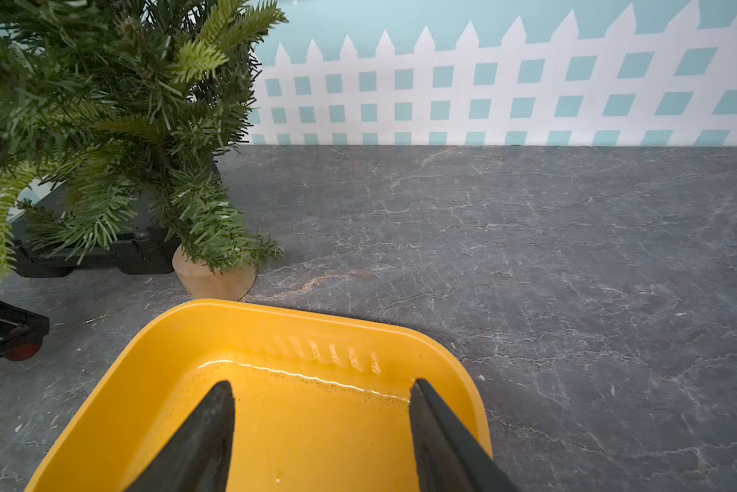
> What's the camera's distance to the yellow tub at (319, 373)?
The depth is 25.9 centimetres.
> By how much, and which way, is the yellow tub off to the side of the gripper?
About 0.5 centimetres left, I think.
